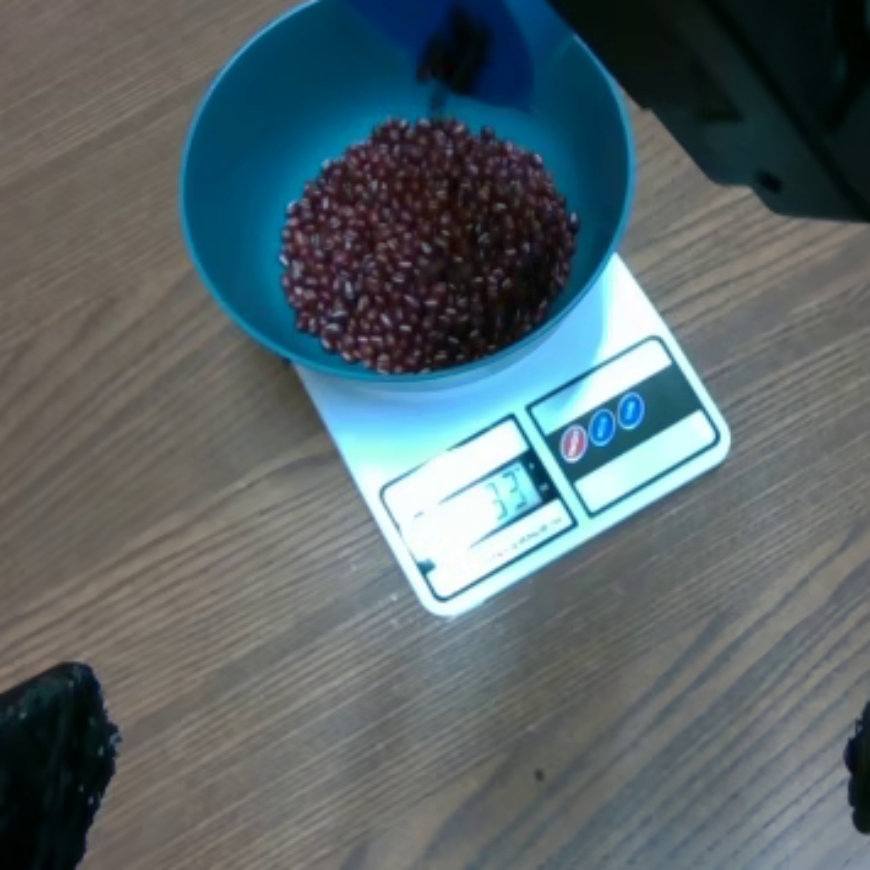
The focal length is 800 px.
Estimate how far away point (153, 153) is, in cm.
41.5
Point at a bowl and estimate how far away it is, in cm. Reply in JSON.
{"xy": [317, 77], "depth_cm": 33.0}
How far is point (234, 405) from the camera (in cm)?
37.5
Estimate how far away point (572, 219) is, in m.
0.336
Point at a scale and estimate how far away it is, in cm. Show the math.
Location: (508, 461)
Edges: (365, 499), (665, 328)
Size in the image = √((665 − 365)² + (499 − 328)²) = 345 px
True size ≈ 15.1 cm
Depth = focal length × true size / size in the image = 800 × 15.1 / 345 = 35.0 cm
